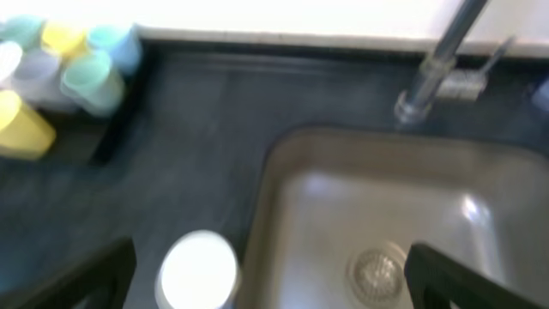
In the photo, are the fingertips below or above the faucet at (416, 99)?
Below
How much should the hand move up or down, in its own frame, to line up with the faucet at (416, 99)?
Down 1.8 inches
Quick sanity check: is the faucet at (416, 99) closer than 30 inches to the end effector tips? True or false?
True
